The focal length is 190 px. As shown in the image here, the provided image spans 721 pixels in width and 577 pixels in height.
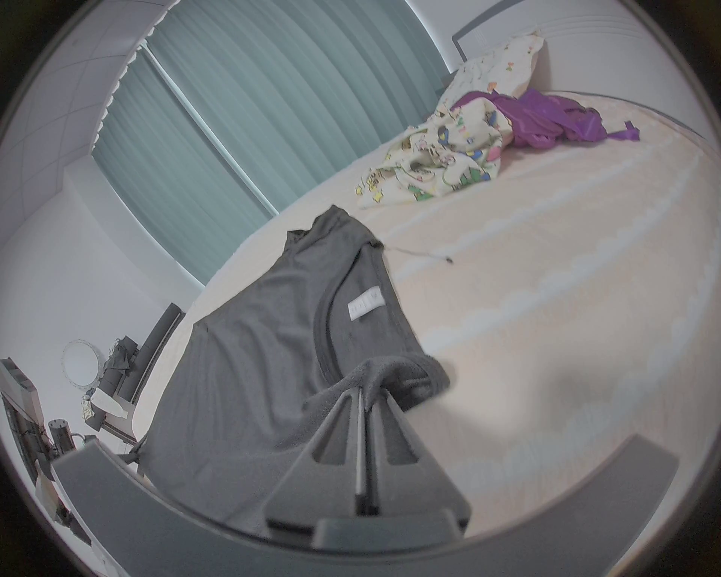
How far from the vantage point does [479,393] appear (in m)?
0.08

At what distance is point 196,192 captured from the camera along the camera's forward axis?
138.1 centimetres

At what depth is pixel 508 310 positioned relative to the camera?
101 millimetres

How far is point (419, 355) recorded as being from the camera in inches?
4.02

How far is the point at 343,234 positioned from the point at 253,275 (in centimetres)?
32.2

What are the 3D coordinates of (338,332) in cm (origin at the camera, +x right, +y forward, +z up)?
(-1.8, 16.6, -3.7)

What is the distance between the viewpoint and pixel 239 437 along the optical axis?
129 mm

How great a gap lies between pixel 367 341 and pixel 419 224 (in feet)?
0.48

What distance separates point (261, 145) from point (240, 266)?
118.2 cm

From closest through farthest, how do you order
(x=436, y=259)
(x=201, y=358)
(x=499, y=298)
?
(x=499, y=298), (x=436, y=259), (x=201, y=358)

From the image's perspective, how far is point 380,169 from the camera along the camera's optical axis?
0.32 meters

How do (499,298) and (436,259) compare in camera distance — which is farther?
(436,259)

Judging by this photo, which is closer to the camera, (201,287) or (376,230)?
(376,230)

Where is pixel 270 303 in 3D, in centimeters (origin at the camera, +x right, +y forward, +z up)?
(-13.5, 27.8, -2.1)

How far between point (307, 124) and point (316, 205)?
3.564 feet

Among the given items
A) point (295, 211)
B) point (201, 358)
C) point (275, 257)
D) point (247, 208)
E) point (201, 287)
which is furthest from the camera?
point (201, 287)

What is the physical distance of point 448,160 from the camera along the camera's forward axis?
0.20 meters

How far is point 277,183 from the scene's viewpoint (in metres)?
1.44

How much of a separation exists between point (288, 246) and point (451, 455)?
39.8 centimetres

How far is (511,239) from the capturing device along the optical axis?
0.13 meters

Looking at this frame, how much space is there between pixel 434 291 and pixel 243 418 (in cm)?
20.1

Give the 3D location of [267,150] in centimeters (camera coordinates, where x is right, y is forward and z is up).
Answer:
(-73.1, 124.4, 109.5)

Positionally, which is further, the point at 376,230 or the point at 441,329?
the point at 376,230
